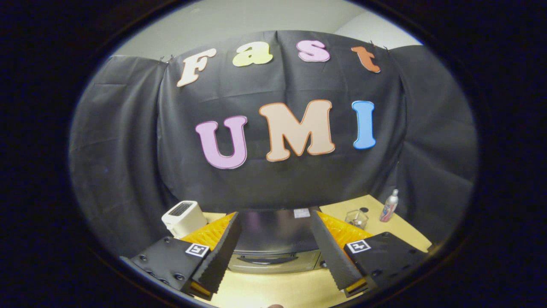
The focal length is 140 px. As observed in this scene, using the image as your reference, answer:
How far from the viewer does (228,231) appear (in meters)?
0.10

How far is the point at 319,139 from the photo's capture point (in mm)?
666

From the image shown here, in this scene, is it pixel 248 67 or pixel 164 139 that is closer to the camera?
pixel 248 67

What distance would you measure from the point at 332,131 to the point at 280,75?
0.43m

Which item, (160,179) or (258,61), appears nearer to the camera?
(258,61)

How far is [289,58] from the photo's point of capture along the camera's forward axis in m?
0.56

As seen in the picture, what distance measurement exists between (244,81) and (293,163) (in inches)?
21.65

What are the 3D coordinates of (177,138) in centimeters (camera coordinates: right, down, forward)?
(-59.5, -14.6, 67.8)

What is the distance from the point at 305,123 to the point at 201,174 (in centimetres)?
65.3

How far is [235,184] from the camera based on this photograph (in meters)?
0.73

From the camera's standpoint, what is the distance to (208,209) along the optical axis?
0.78m

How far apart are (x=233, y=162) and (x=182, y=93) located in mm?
594

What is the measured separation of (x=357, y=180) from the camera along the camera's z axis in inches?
28.60

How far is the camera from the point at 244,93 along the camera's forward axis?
2.033 feet

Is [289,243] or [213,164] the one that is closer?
[289,243]

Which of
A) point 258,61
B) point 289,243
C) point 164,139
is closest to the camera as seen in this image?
point 289,243

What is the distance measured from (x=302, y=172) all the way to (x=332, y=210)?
28.8 centimetres

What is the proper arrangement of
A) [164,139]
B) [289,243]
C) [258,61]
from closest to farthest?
[289,243]
[258,61]
[164,139]

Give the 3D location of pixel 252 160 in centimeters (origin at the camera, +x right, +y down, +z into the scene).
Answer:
(-11.7, 0.8, 69.8)

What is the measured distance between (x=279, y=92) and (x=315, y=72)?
24.5 centimetres

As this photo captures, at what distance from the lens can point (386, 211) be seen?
17.74 inches

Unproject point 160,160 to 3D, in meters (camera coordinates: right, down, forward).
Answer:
(-0.786, 0.008, 0.708)

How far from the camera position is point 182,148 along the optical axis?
692mm
